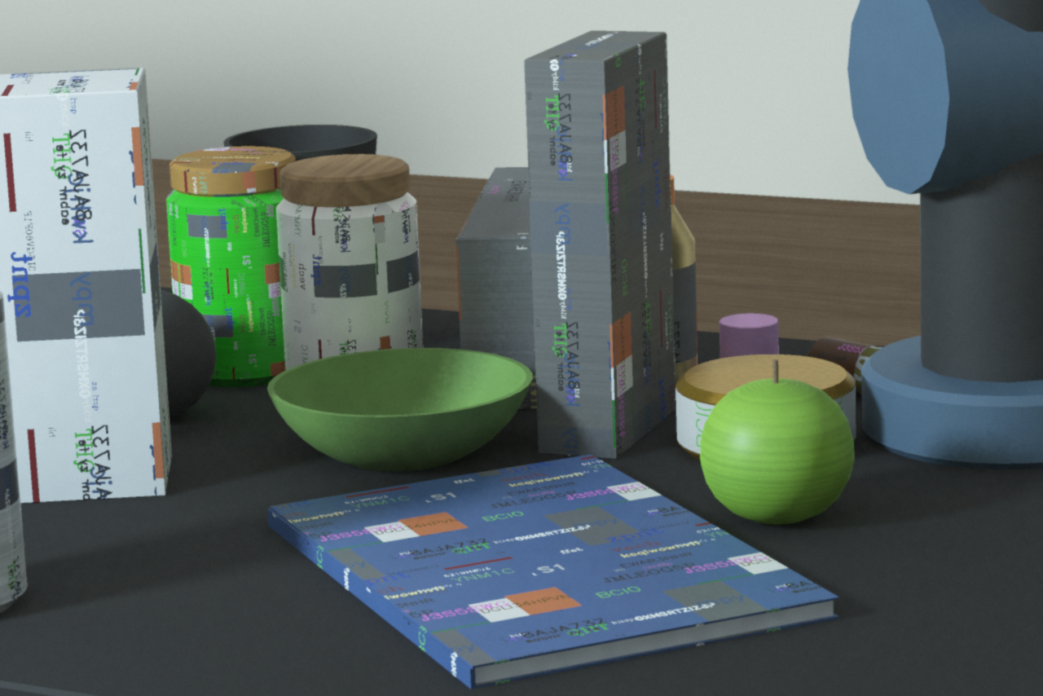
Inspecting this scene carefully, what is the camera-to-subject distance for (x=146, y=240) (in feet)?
4.47

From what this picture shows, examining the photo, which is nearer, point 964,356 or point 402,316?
point 964,356

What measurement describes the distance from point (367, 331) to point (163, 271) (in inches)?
170.42

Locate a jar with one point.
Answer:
[231, 255]

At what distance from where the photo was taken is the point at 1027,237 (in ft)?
4.54

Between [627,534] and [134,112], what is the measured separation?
11.54 inches

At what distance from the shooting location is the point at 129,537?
133.4 cm

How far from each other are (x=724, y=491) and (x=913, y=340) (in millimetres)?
218

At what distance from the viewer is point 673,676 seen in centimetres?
114.1

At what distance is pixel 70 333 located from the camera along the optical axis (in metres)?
1.37

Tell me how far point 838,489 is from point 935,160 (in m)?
0.16

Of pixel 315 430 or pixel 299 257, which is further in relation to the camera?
pixel 299 257

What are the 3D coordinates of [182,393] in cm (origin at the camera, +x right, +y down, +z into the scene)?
(-16.9, 2.2, 149.5)

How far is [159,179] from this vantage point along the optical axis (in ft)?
21.96

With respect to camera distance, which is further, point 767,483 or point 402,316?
point 402,316

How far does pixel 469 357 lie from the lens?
1.49 metres

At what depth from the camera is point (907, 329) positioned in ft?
16.84

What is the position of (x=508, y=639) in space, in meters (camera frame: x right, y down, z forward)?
(-0.005, 0.112, 1.161)
